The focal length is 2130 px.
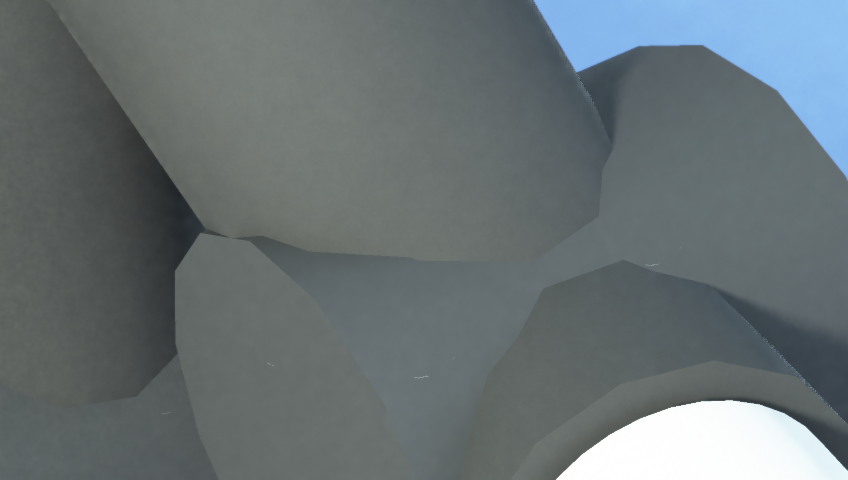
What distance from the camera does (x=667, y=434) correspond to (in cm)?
35.7

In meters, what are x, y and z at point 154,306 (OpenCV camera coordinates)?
(-0.059, 0.015, 0.471)

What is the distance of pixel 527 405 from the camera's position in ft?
1.210

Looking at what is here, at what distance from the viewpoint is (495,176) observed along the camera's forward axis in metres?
0.388

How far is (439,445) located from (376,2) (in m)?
0.078

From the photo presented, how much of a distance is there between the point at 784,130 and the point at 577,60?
227.5 cm

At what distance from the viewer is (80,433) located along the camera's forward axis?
0.475m

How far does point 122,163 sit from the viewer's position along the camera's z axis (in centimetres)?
43.9

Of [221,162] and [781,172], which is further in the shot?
[781,172]

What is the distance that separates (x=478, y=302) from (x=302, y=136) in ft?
0.143

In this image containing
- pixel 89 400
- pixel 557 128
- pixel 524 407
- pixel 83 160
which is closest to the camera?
pixel 524 407

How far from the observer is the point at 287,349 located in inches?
15.71

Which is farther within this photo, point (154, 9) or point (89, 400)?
point (89, 400)

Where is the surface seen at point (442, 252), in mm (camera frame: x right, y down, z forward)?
(3, 2, 389)

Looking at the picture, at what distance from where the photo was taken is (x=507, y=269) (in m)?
0.391

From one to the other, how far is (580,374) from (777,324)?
0.188 ft

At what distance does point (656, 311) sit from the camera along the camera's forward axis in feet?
1.249

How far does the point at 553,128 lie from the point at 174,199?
0.329 ft

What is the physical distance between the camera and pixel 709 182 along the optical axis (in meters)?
0.411

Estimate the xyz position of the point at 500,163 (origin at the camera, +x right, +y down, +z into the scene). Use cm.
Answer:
(1.4, -1.4, 38.9)

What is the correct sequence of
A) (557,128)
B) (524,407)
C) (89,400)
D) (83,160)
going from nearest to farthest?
1. (524,407)
2. (557,128)
3. (83,160)
4. (89,400)

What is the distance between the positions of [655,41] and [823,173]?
231.8cm

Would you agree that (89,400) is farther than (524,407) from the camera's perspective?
Yes
